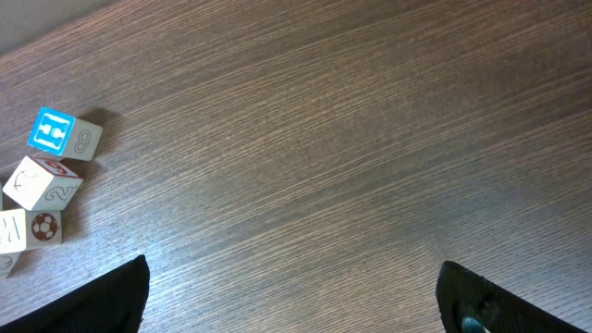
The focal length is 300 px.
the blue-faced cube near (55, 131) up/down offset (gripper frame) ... up 0.4 cm
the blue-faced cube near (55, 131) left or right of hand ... left
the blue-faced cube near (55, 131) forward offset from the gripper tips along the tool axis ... 13.4 cm
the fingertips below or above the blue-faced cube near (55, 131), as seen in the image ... below
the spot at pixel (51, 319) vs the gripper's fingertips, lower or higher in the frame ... lower
